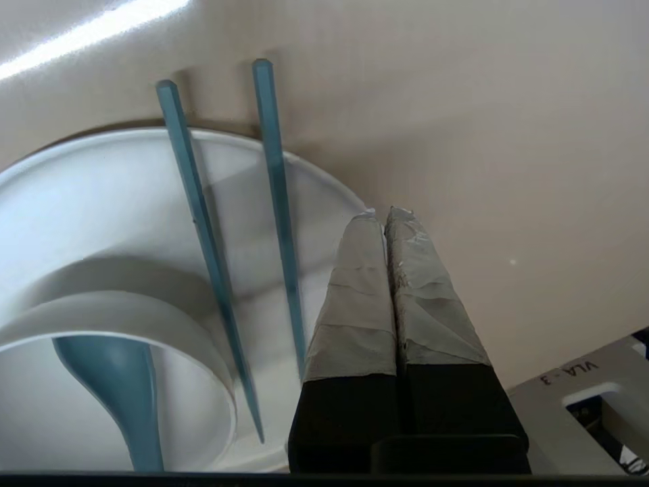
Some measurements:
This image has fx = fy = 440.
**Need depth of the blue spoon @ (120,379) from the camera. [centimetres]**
20.9

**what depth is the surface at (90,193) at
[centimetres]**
19.0

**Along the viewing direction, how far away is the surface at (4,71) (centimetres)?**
16.9

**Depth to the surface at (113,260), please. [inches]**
8.2

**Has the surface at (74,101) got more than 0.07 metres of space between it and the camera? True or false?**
true

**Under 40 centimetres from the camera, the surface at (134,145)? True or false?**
true

